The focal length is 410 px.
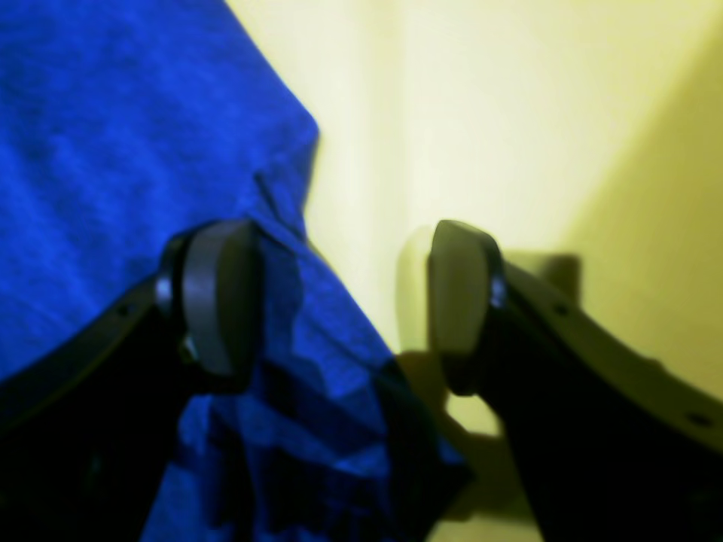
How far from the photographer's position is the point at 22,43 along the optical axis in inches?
4.78

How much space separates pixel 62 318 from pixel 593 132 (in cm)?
15.1

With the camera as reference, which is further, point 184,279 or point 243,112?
point 243,112

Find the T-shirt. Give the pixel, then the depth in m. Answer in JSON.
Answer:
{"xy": [36, 151], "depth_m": 0.121}

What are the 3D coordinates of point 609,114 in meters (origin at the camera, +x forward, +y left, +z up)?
(0.105, -0.064, 0.040)

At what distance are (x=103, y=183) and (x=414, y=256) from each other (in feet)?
0.28

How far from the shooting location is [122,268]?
111 millimetres

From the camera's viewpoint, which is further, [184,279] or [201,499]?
[201,499]

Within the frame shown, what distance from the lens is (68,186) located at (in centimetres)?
11.2

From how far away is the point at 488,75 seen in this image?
4.22 inches

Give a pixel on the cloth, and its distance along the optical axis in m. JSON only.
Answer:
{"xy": [226, 131], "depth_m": 0.110}

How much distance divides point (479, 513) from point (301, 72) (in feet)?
0.46

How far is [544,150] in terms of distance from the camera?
0.11 m

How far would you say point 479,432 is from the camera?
0.381 ft

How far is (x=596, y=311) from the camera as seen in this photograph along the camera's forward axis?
112mm

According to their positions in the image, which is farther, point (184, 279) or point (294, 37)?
point (294, 37)

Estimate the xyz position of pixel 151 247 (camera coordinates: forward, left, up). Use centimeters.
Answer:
(11.0, 5.5, 0.6)

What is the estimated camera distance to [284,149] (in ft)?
0.37

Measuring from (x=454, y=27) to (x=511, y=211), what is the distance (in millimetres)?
50
